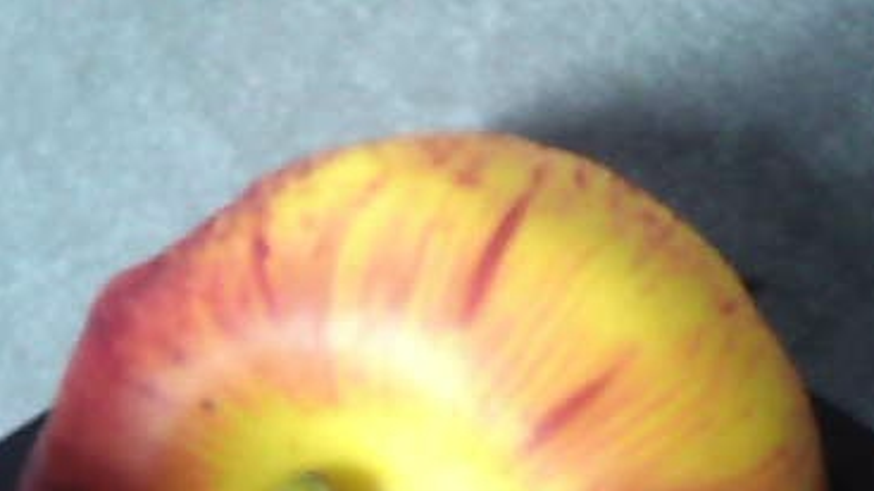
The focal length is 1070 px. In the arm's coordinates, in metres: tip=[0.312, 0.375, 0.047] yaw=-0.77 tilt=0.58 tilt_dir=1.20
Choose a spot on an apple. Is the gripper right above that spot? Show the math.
Apple: pixel (439, 461)
Going straight down, the gripper lands at: (441, 404)
Gap right in the image ~ 0.011 m
Gap up in the image ~ 0.000 m
Image right, in the arm's axes = (cos(yaw), sin(yaw)) = (cos(-0.77), sin(-0.77)) = (0.718, -0.696)
Image up, in the arm's axes = (-sin(yaw), cos(yaw)) = (0.696, 0.718)
Move = gap right * image right + gap up * image up = 0.011 * (0.718, -0.696) + 0.000 * (0.696, 0.718) = (0.008, -0.008) m
Goal = tip + move = (0.312, 0.375) + (0.008, -0.008) = (0.320, 0.367) m
Length of the move = sqrt(0.008**2 + (-0.008)**2) = 0.011 m
Lined up (within 0.02 m)? 0.011 < 0.02, so yes
